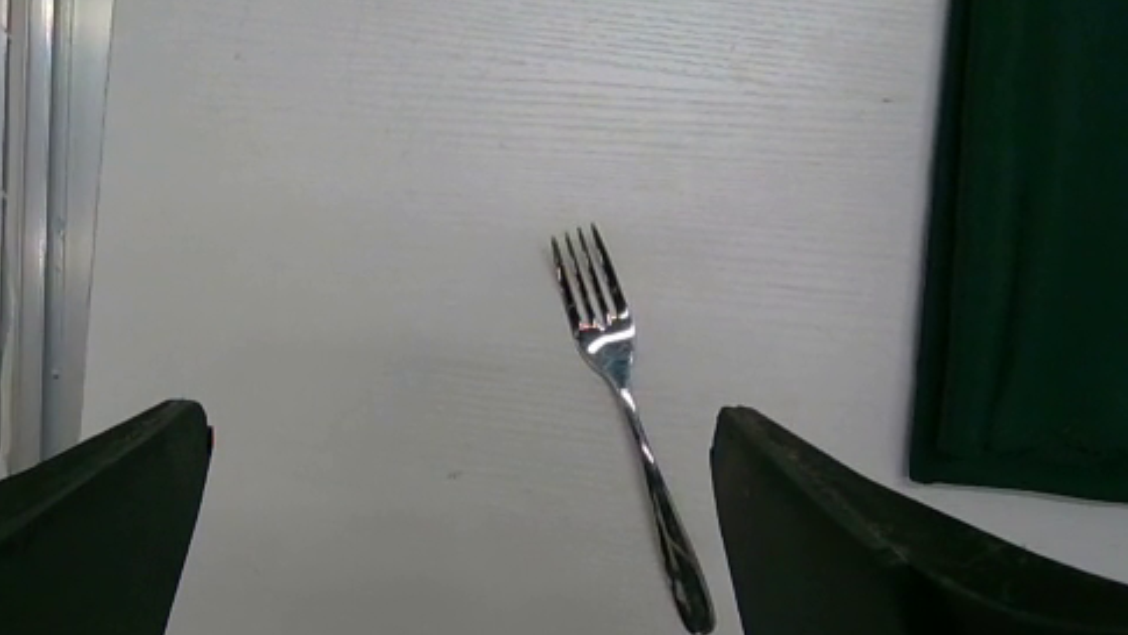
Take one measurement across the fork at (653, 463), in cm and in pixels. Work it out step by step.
True size ~ 16.2 cm
Edge pixels: (567, 232), (713, 622)
Size in the image = sqrt((713 - 567)**2 + (622 - 232)**2) = 416 px
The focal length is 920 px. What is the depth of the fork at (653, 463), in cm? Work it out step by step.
Distance = focal length * true size / size in the image = 920 * 16.2 / 416 = 35.8 cm
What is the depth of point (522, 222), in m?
0.354
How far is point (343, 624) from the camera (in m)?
0.366
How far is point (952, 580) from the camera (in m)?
0.076
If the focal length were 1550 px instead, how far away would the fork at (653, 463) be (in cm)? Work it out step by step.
Distance = focal length * true size / size in the image = 1550 * 16.2 / 416 = 60.4 cm
